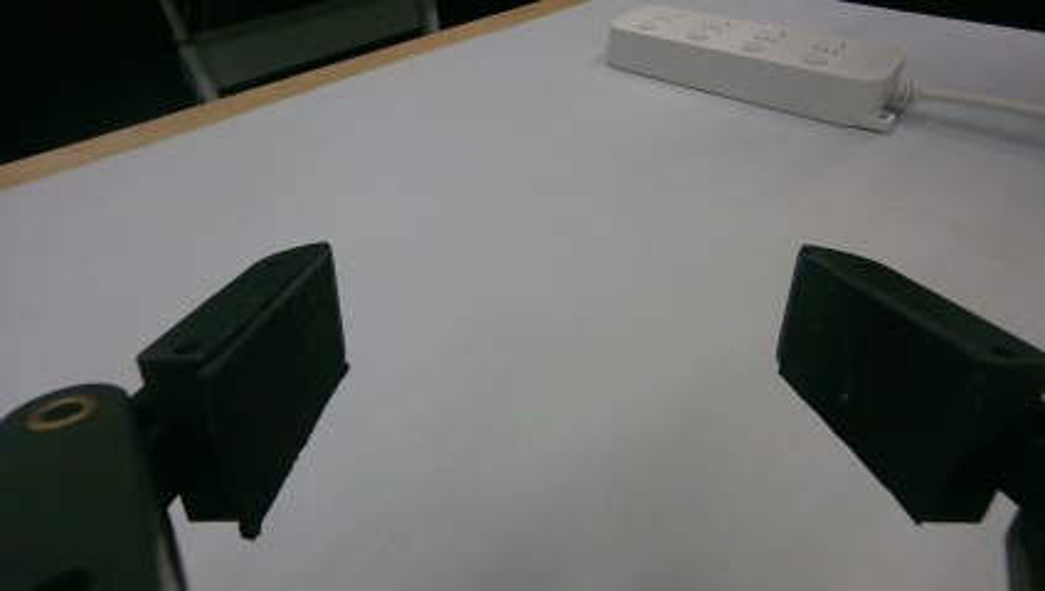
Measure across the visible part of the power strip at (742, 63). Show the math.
Actual span ≈ 20.4 cm
Edge pixels: (609, 40), (895, 90)
Apparent span = √((895 − 609)² + (90 − 40)²) = 290 px
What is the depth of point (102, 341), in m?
0.247
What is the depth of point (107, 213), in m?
0.329
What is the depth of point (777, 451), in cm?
18.5
